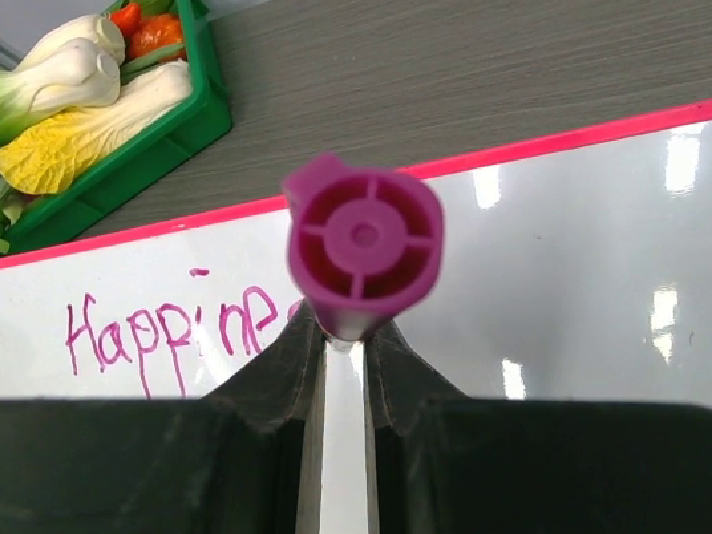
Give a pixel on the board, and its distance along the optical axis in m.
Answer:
(566,279), 0.168 m

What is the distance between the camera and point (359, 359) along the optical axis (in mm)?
203

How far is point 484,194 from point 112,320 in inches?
7.40

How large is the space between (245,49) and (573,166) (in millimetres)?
472

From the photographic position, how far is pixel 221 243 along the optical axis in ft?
0.72

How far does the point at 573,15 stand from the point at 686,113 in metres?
0.28

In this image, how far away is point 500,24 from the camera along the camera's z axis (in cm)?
40.5

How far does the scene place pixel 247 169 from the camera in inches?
19.02

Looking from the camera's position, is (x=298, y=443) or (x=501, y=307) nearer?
(x=298, y=443)

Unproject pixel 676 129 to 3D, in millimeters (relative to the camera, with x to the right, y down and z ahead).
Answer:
(92, -40, 148)

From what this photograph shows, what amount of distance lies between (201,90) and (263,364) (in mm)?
415

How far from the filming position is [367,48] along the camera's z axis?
46.3 centimetres

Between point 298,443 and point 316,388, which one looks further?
point 316,388

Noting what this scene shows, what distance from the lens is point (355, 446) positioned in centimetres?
21.1

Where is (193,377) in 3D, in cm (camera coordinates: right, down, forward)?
(-7.5, 5.1, 24.0)

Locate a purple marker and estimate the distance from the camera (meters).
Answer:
(363, 243), 0.053 meters

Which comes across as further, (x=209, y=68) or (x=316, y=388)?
(x=209, y=68)

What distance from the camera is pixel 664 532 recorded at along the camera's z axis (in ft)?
0.10

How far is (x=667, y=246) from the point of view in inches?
6.09
